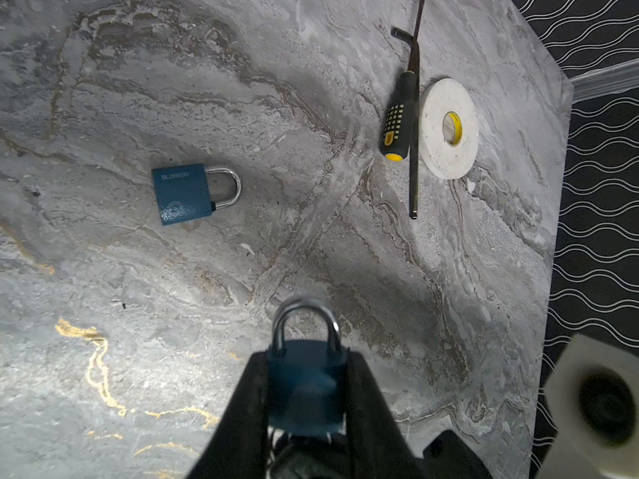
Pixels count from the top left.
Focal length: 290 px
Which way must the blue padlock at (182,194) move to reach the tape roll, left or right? Right
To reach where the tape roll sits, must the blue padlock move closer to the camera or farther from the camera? Farther
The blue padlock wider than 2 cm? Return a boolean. True
